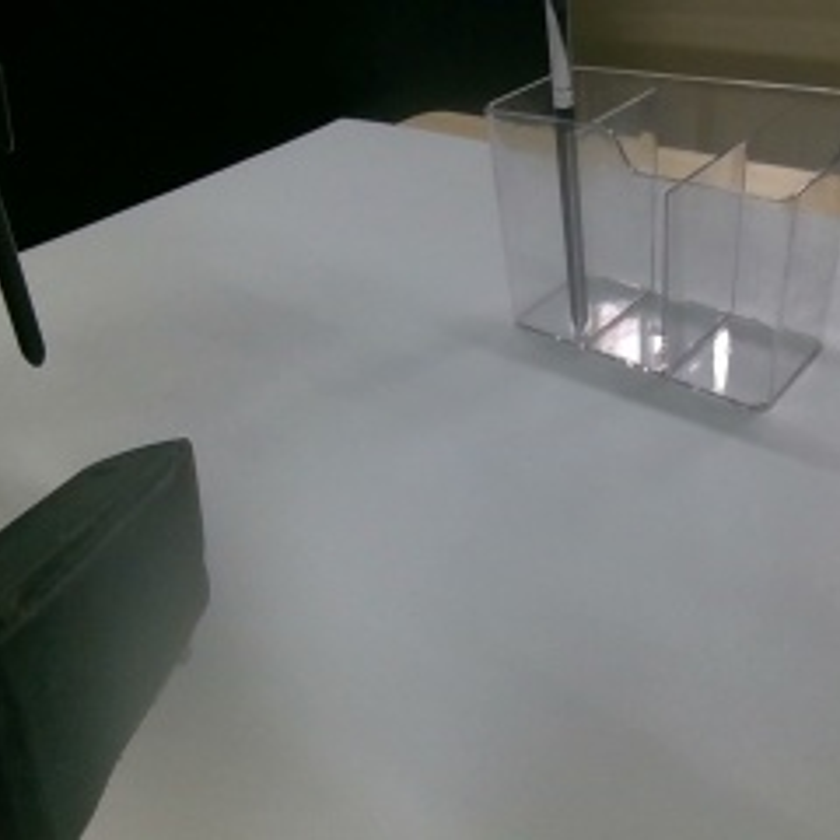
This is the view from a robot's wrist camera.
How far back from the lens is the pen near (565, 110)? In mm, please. 279 mm.
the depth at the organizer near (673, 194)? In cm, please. 25.3 cm.
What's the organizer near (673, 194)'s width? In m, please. 0.132 m.
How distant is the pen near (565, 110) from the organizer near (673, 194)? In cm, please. 5.7 cm.
